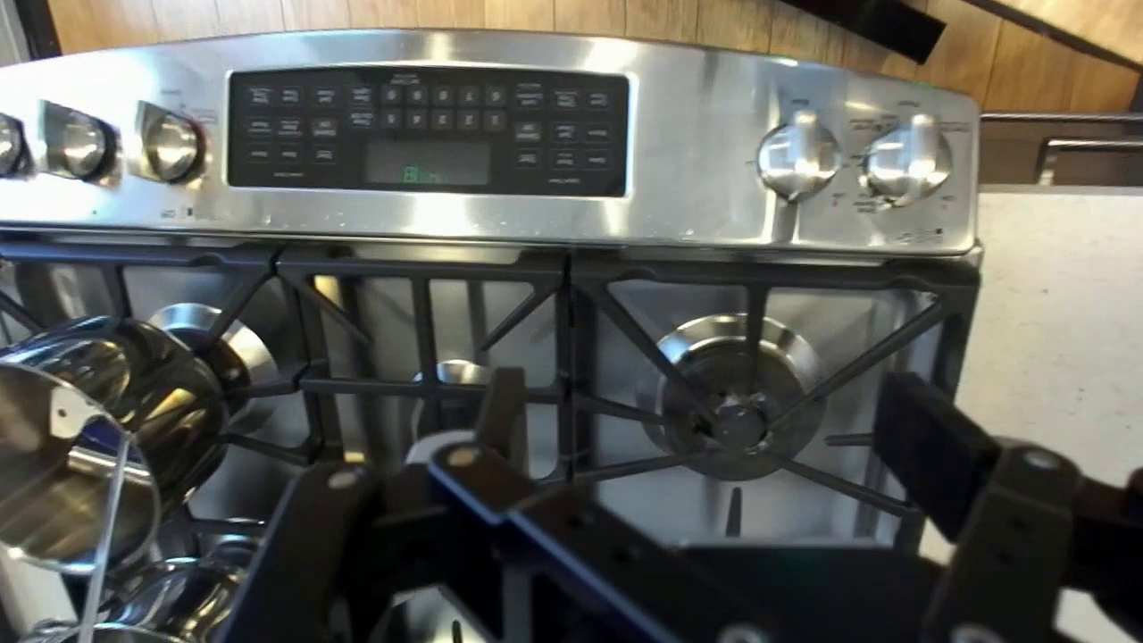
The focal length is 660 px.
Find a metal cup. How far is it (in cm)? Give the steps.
Position in the image: (104, 382)
Edges: (113, 318), (113, 563)
Size in pixels = 563 − 318 = 245 px
Real size ≈ 17.6 cm
Distance from the camera = focal length × real size / size in pixels = 660 × 17.6 / 245 = 47.4 cm
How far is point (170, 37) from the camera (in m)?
0.512
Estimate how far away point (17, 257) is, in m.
0.499
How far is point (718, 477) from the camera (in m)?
0.535
